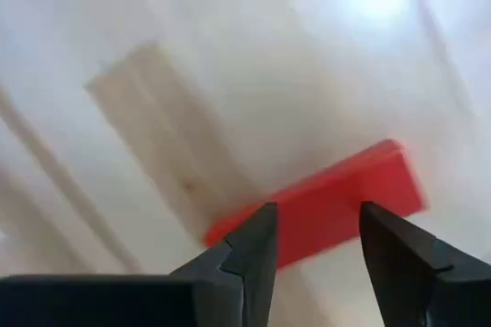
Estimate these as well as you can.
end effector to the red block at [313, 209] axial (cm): 0.7
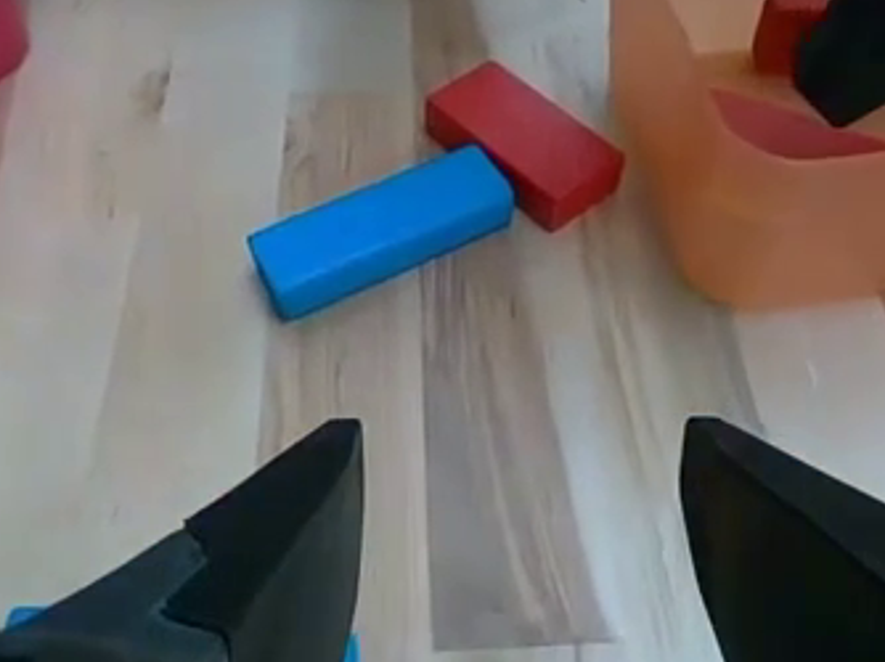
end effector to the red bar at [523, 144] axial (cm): 17.0
